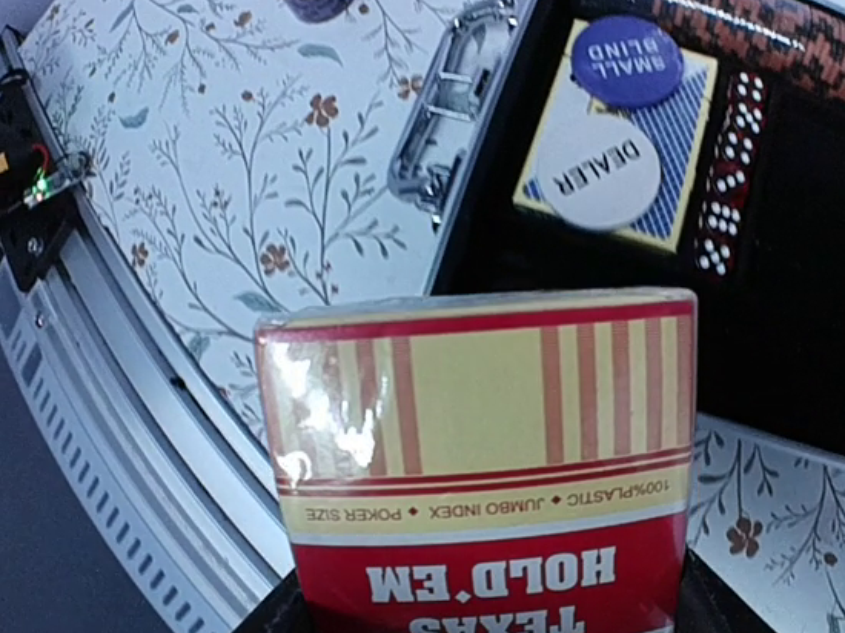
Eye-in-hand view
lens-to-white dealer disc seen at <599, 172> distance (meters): 0.187
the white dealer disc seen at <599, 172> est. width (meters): 0.046
